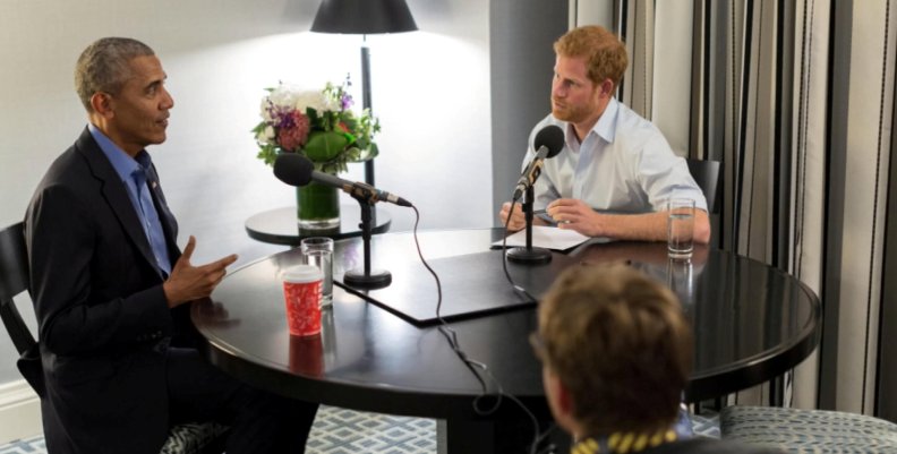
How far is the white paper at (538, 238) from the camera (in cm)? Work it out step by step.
Opposite edges: (491, 247), (589, 238)
Real size across the view ≈ 24.8 cm
Apparent size = √((589 - 491)² + (247 - 238)²) = 98 px
Focal length ≈ 1030 px
Depth = focal length · real size / apparent size = 1030 · 24.8 / 98 = 260.7 cm
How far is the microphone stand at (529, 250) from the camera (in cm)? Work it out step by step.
Opposite edges: (526, 187), (547, 263)
Real size across the view ≈ 18.2 cm
Apparent size = √((547 - 526)² + (263 - 187)²) = 79 px
Depth = focal length · real size / apparent size = 1030 · 18.2 / 79 = 237.3 cm
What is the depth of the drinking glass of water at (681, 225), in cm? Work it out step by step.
Opposite edges: (682, 198), (679, 259)
Real size across the view ≈ 14.2 cm
Apparent size = √((682 - 679)² + (259 - 198)²) = 61 px
Depth = focal length · real size / apparent size = 1030 · 14.2 / 61 = 239.8 cm
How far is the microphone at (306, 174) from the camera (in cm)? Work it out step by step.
Opposite edges: (274, 161), (412, 207)
Real size across the view ≈ 30.2 cm
Apparent size = √((412 - 274)² + (207 - 161)²) = 145 px
Depth = focal length · real size / apparent size = 1030 · 30.2 / 145 = 214.5 cm
